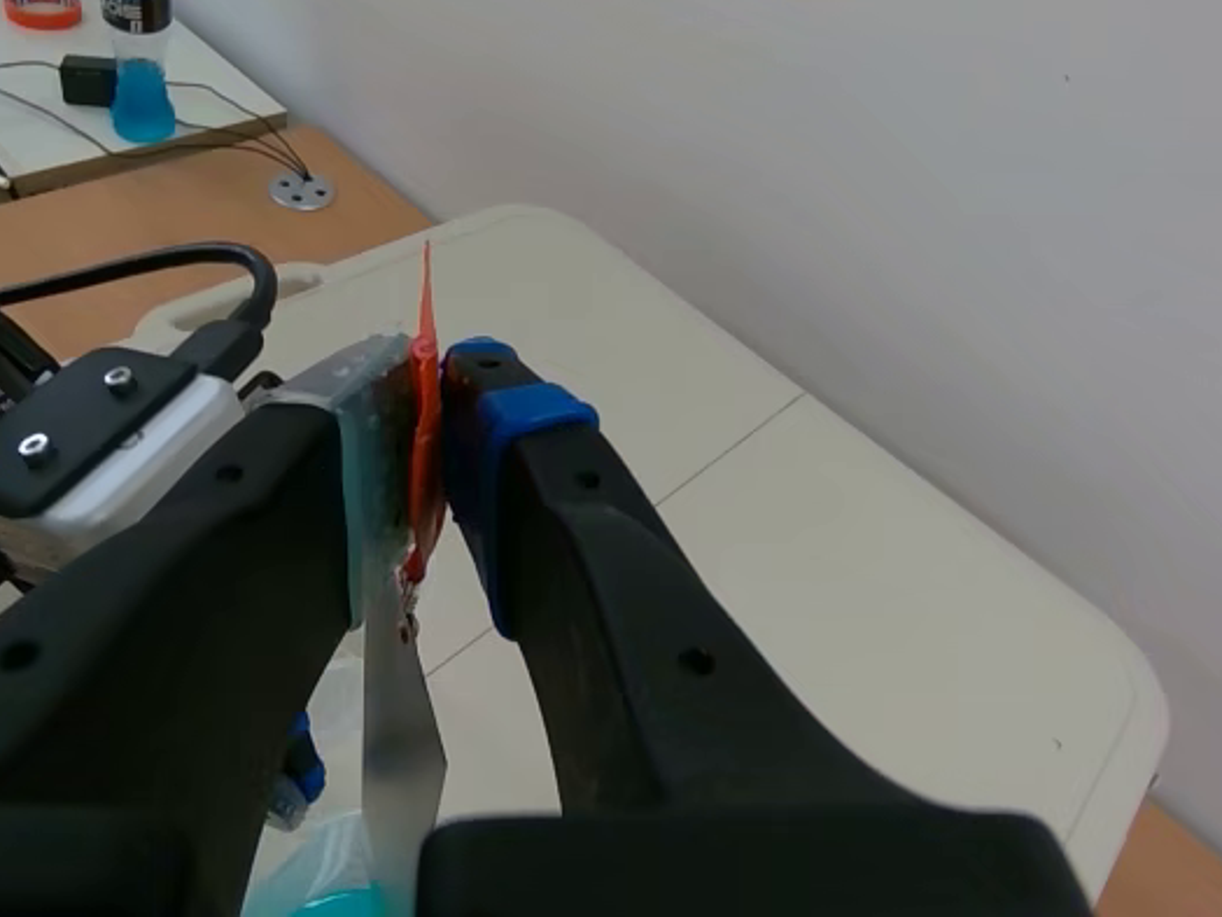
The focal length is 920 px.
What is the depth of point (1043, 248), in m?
0.623
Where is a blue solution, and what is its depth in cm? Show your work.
Location: (141, 106)
Edges: (144, 59), (144, 141)
Span in pixels = 141 - 59 = 82 px
Actual span ≈ 9.3 cm
Depth = focal length × actual span / span in pixels = 920 × 9.3 / 82 = 104.3 cm
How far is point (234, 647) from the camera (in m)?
0.082
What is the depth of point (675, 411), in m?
0.598
